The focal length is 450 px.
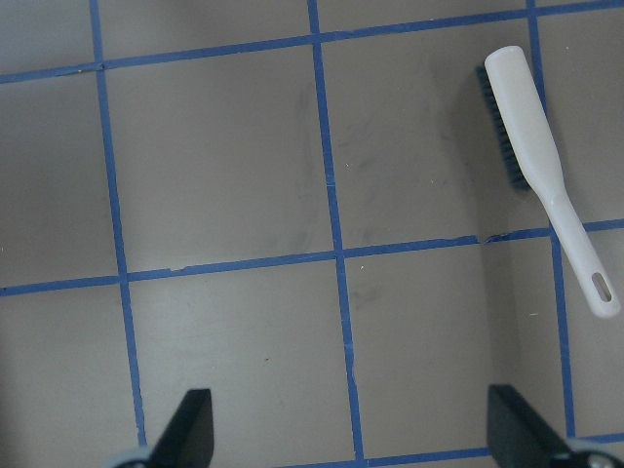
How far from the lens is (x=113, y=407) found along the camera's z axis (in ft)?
1.699

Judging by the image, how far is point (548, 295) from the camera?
0.499 meters

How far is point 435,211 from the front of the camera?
0.499m

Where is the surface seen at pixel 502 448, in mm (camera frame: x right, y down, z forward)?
(56, 63, 134)

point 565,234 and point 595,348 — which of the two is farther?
point 595,348

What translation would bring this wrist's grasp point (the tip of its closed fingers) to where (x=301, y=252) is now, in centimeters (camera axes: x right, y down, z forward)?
(-2.5, -3.9, 34.5)

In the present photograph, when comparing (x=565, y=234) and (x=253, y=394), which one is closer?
(x=565, y=234)

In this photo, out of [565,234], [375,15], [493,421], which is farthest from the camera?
[375,15]

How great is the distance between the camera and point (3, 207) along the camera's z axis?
0.511 meters

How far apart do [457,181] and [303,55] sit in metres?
0.219

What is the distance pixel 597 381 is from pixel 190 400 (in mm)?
520

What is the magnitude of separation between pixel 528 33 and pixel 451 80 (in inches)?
3.79

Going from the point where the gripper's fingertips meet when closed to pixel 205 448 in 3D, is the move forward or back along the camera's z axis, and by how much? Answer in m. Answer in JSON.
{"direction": "back", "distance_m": 0.024}

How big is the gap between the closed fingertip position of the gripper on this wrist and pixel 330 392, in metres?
0.370

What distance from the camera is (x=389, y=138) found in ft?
1.631

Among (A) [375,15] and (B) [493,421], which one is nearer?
(B) [493,421]

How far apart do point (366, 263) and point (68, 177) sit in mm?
347

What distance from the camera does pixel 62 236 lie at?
0.511 metres

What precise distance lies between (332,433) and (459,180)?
1.039 ft

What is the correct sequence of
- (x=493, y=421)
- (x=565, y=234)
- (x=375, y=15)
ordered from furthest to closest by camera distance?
(x=375, y=15) > (x=565, y=234) > (x=493, y=421)

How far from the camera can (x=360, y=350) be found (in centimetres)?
50.8

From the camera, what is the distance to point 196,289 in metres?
0.510

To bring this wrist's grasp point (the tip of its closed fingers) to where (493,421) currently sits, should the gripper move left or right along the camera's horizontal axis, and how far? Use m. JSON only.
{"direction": "right", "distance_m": 0.044}

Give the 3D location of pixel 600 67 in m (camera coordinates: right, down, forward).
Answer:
(0.310, -0.182, 0.487)

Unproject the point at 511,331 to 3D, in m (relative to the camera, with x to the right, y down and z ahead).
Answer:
(0.220, 0.106, 0.502)

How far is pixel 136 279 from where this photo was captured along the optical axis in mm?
511

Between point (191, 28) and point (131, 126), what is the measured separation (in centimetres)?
12.7
